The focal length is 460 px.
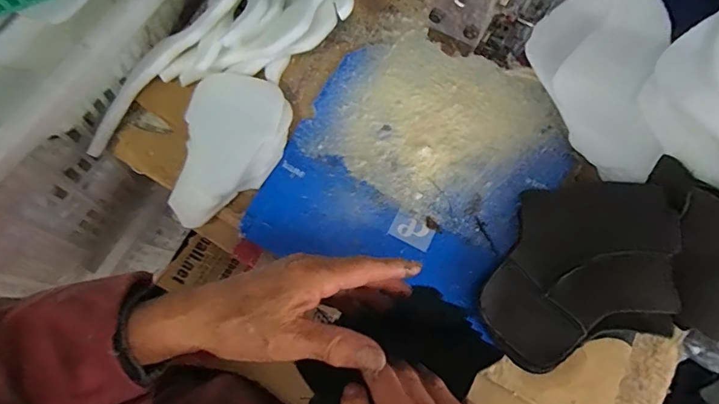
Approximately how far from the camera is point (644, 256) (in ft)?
1.429

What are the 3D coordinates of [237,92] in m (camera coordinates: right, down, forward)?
(-0.137, -0.123, 0.504)

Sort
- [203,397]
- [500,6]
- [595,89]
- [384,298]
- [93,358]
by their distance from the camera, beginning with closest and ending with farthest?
[500,6] → [93,358] → [384,298] → [203,397] → [595,89]

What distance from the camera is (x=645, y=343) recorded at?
497 millimetres

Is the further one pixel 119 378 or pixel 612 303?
pixel 612 303

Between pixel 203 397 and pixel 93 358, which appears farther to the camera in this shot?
pixel 203 397

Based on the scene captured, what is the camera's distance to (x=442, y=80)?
0.547 metres

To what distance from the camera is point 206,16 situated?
52.1 cm

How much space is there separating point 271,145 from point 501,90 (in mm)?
282

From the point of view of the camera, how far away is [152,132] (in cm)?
52.0

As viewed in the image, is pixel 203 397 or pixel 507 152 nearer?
pixel 203 397

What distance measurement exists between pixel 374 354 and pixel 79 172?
547 millimetres

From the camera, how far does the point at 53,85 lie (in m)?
0.444

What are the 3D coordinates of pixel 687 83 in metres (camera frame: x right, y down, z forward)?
(0.284, -0.103, 0.401)

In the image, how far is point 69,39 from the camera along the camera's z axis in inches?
19.59

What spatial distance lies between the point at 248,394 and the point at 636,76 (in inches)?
20.36

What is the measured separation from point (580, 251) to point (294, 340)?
31.0 centimetres

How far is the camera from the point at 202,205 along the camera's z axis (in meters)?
0.487

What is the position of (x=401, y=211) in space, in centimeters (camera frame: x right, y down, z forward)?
(4.7, 1.0, 51.3)

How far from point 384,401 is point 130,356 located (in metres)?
0.164

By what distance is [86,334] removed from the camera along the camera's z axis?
0.949ft

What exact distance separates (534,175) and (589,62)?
133mm

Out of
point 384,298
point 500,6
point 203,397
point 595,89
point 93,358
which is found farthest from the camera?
point 595,89
